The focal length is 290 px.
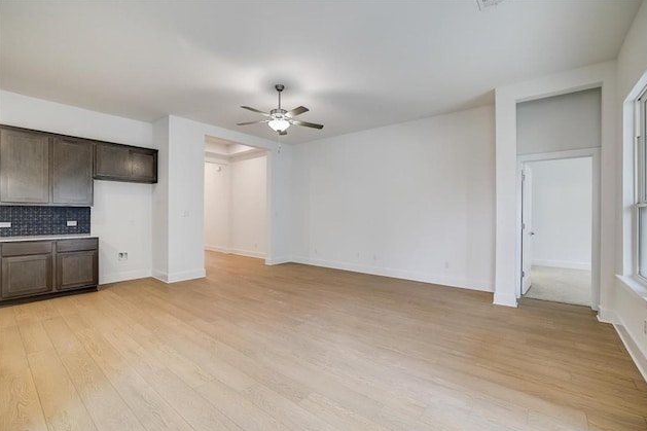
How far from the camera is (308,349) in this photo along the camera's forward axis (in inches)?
107

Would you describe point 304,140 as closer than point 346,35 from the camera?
No

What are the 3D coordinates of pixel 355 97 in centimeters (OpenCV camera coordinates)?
(48, -176, 434)

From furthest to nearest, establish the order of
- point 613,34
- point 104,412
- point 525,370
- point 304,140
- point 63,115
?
point 304,140
point 63,115
point 613,34
point 525,370
point 104,412

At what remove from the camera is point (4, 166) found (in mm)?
3956

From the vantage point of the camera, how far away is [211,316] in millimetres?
3527

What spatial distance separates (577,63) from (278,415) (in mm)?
4654

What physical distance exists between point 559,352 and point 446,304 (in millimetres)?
1453

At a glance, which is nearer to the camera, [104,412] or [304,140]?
[104,412]

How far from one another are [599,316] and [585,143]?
2188mm

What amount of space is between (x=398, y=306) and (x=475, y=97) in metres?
3.26

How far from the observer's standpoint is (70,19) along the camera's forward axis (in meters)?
2.59

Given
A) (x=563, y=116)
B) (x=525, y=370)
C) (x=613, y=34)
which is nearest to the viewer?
(x=525, y=370)

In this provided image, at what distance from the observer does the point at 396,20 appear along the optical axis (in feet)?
8.48

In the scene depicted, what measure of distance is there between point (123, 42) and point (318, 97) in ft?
7.79

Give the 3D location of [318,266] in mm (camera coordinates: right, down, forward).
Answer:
(-122, 1212, 6872)

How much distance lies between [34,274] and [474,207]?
21.7 feet

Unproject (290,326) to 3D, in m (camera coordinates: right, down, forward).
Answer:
(-0.37, 1.24, 3.25)

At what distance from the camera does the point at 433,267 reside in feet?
17.4

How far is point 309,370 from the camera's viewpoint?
2335mm

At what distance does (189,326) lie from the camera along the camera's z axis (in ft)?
10.5

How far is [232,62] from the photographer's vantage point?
3.31m

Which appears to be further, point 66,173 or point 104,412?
point 66,173
